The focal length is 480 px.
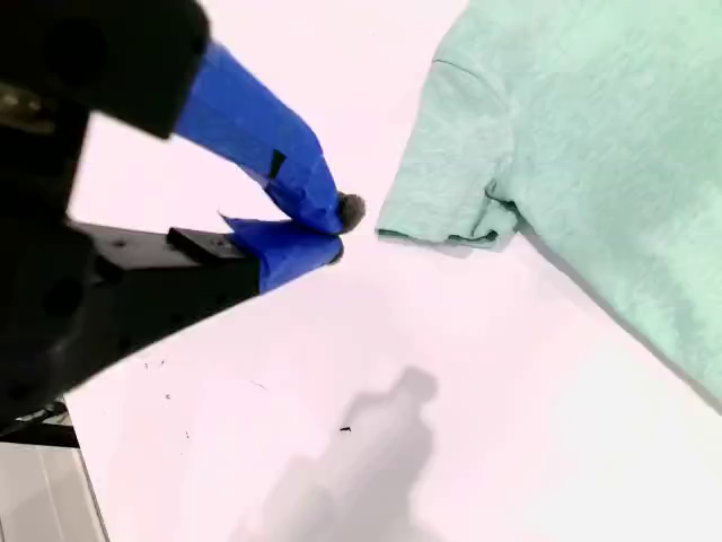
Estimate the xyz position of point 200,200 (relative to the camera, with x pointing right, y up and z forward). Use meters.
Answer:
(-0.116, 0.042, 0.304)

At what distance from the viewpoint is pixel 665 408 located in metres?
0.137

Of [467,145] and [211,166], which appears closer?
[467,145]

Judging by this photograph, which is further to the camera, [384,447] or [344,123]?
[344,123]

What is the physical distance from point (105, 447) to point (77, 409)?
4.8cm

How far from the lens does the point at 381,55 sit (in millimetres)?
250

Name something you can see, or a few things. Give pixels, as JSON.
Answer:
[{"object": "sleeve", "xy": [446, 186]}, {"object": "t-shirt", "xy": [587, 124]}]

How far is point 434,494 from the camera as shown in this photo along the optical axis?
16.6 cm

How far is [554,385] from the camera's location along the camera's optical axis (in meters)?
0.155

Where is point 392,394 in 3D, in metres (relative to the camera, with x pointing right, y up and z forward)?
(0.002, -0.056, 0.187)

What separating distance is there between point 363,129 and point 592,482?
0.187 meters

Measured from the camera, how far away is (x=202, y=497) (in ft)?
0.739

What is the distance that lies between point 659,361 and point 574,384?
25mm

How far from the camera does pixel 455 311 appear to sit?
183mm

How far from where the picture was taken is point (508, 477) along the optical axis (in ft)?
0.508

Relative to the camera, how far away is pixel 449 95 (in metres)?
0.189

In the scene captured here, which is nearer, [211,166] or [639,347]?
[639,347]

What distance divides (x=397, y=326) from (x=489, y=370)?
0.043m
